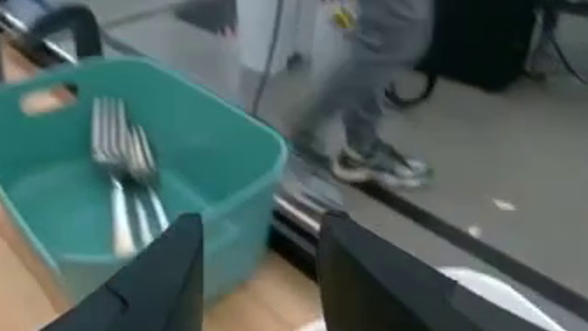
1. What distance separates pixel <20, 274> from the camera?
33.8 centimeters
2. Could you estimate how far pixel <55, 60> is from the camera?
56.6 centimeters
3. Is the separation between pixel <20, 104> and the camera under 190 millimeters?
nope
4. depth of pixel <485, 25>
219.8 centimeters
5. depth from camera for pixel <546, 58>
250.0 centimeters
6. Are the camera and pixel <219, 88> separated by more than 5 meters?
nope
